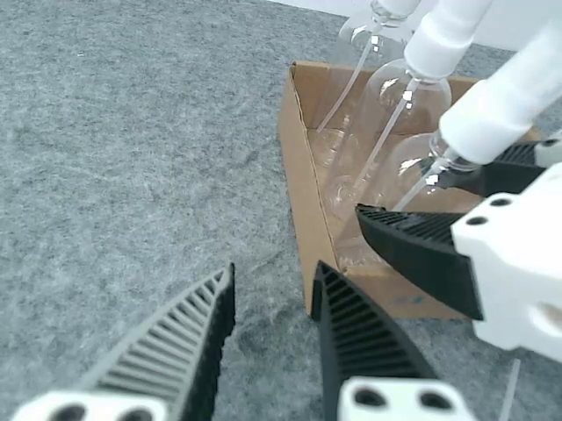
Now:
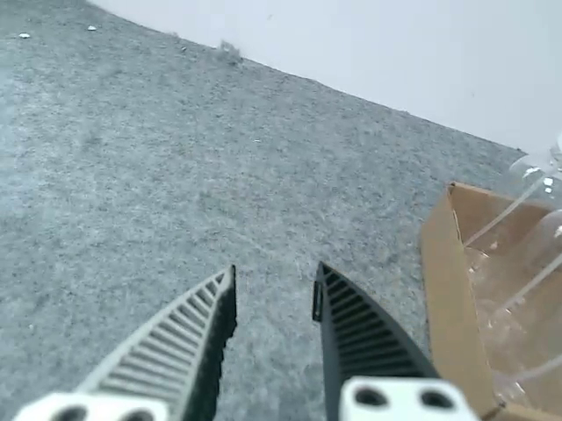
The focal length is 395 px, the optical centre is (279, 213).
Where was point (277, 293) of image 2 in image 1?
[127, 221]
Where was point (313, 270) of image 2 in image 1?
[166, 187]
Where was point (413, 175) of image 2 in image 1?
[267, 66]
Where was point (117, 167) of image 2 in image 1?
out of view
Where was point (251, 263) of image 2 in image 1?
[91, 196]
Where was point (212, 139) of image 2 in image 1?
[21, 62]
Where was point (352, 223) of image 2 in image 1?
[205, 128]
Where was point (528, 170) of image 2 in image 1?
[354, 32]
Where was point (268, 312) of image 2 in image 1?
[117, 243]
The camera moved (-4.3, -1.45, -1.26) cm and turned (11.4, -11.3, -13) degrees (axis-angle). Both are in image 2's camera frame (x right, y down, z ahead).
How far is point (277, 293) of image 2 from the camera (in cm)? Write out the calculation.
Same point in image 1: (127, 221)
Lens distortion: small
Corrected for the turn = (127, 221) rotated by (-11.4, 11.3, 13) degrees = (202, 273)
Parallax in x = 202 - 277 = -75 px
Pixels from centre = 202 - 279 = -77 px
Depth = (focal length × move right - pixels from centre × move ahead) / parallax = (395 × (-4.3) - (-77) × (-1.26)) / (-75) = (-1698.5 - 97.02) / (-75) = -1795.52 / (-75) = 23.9 cm
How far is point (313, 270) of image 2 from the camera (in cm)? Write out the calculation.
Same point in image 1: (166, 187)
Lens distortion: small
Corrected for the turn = (166, 187) rotated by (-11.4, 11.3, 13) degrees = (246, 250)
Parallax in x = 246 - 313 = -67 px
Pixels from centre = 246 - 279 = -33 px
Depth = (focal length × move right - pixels from centre × move ahead) / parallax = (395 × (-4.3) - (-33) × (-1.26)) / (-67) = (-1698.5 - 41.58) / (-67) = -1740.08 / (-67) = 26.0 cm
